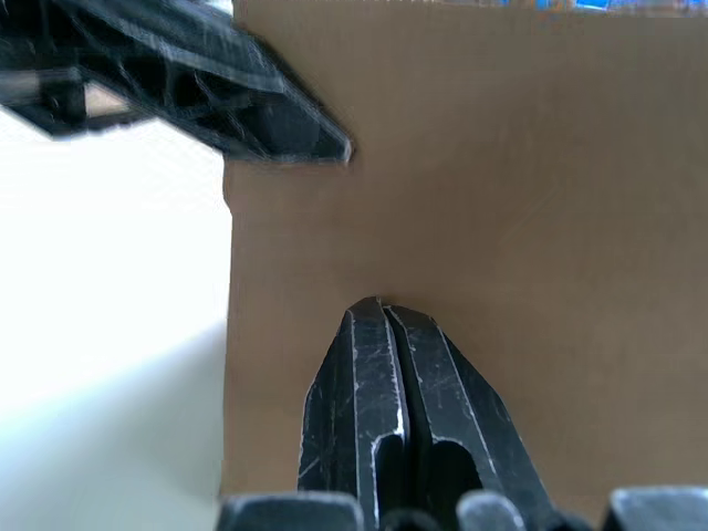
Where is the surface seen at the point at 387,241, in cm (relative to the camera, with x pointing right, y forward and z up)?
(0.9, 9.7, 0.5)

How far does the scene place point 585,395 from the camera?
9.1 centimetres

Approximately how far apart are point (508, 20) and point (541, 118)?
1.8 centimetres

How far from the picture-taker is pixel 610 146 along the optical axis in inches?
3.07

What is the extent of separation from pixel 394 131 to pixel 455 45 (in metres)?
0.019

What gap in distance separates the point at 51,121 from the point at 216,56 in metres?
0.046

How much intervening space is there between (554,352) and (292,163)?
69mm

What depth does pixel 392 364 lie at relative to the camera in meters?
0.067

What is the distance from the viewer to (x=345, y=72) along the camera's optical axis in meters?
0.090

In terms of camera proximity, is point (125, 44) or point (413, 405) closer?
point (413, 405)

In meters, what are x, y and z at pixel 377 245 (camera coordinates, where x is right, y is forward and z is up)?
(0.007, 0.098, 0.005)

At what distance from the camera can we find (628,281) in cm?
8.5

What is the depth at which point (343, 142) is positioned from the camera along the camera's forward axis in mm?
92

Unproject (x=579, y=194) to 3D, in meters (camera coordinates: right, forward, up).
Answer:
(0.044, 0.082, 0.013)

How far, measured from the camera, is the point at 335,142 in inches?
3.64

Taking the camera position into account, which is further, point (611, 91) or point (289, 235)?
point (289, 235)

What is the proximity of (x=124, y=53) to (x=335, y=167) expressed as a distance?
0.172 feet

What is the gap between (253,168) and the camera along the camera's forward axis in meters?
0.100

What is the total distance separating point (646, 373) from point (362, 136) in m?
0.076

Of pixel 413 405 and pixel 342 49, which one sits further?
pixel 342 49

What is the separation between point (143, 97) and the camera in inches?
3.90
